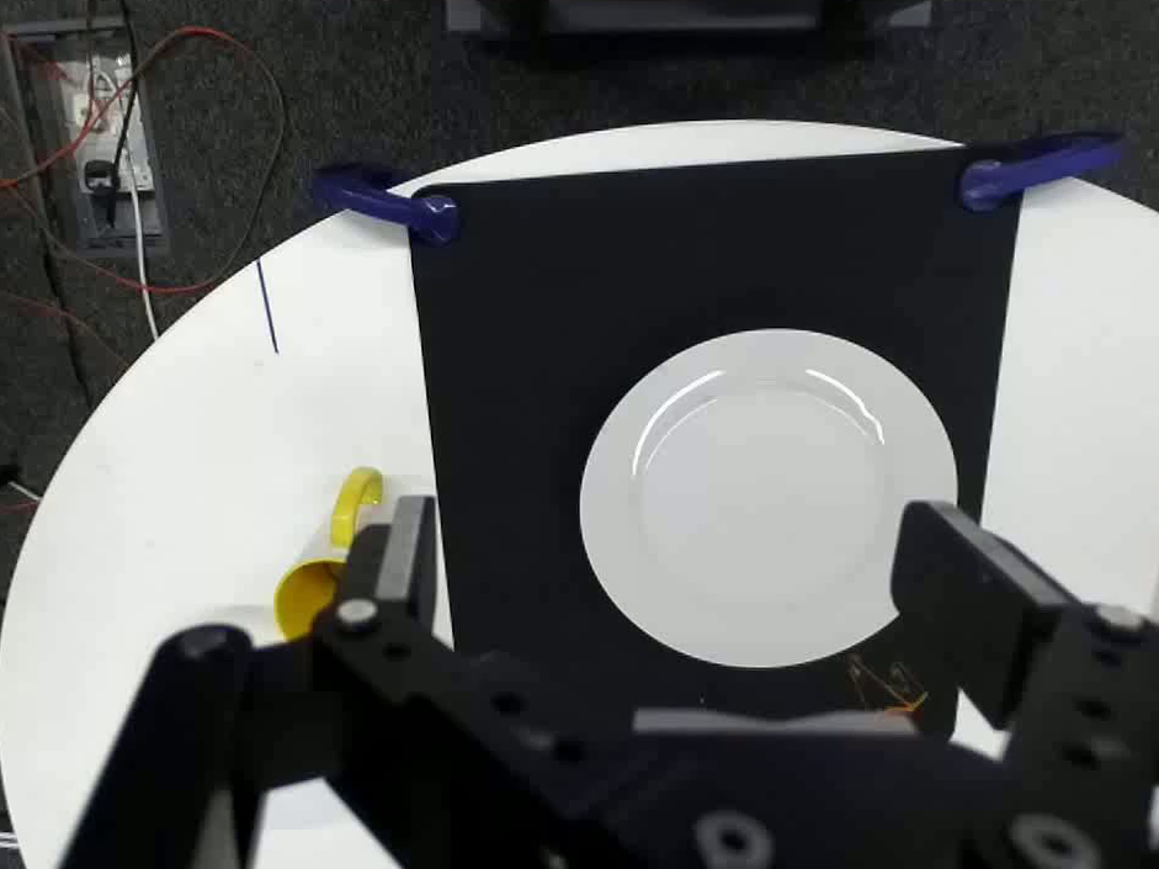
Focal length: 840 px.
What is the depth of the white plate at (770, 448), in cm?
57.9
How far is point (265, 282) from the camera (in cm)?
57.7
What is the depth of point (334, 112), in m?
1.250
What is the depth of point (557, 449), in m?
0.589
